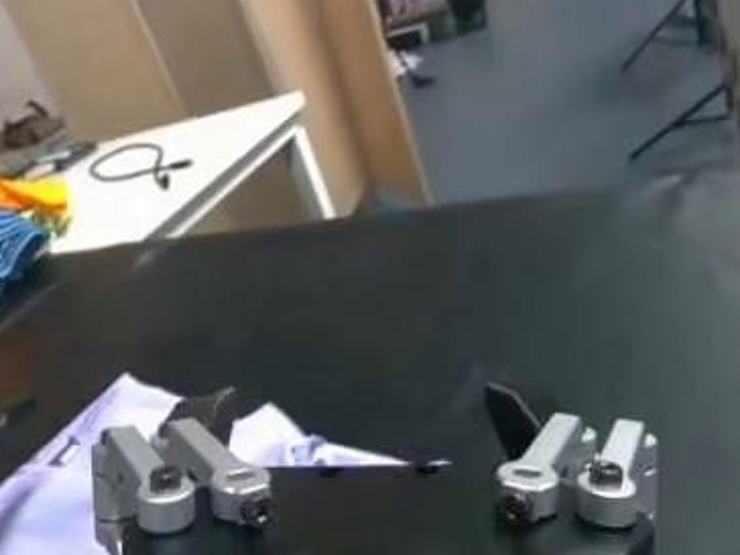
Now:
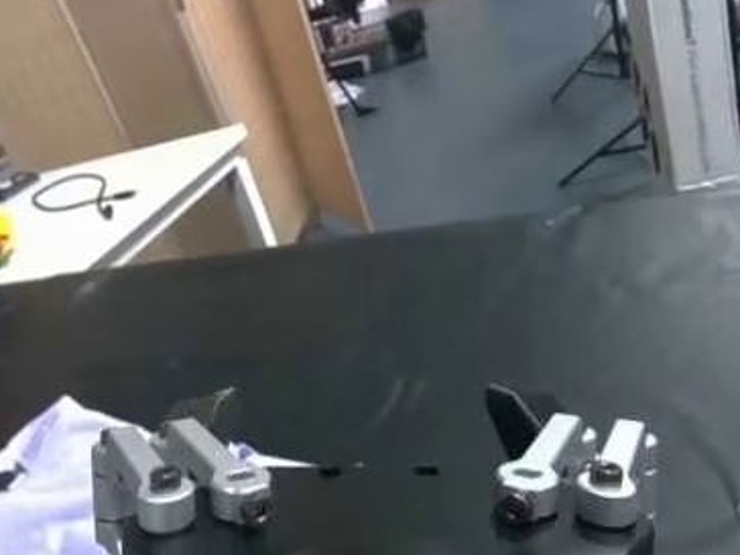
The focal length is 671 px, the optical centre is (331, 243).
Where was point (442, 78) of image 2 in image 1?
[504, 47]
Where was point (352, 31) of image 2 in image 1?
[410, 0]
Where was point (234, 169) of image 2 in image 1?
[292, 139]
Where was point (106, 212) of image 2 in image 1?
[163, 182]
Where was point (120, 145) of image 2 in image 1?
[177, 114]
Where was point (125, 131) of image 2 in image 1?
[181, 100]
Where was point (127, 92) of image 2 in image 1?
[184, 62]
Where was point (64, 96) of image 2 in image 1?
[122, 67]
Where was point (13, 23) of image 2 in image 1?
out of view
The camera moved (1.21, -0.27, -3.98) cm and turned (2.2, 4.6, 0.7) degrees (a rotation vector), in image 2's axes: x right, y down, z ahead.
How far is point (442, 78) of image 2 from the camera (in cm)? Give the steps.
Match in image 1: (504, 47)
Lens distortion: small
Without the rotation = (504, 47) rotated by (-2.2, -4.6, -0.7) degrees = (444, 76)
Shift in x = 444 − 442 = 2 px, too small to triangulate
Depth by eye ≈ 433.3 cm
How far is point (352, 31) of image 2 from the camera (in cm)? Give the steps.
Match in image 1: (410, 0)
Lens distortion: small
Without the rotation = (410, 0) rotated by (-2.2, -4.6, -0.7) degrees = (352, 30)
Shift in y = 30 − 31 = -1 px, too small to triangulate
Depth by eye ≈ 573.4 cm
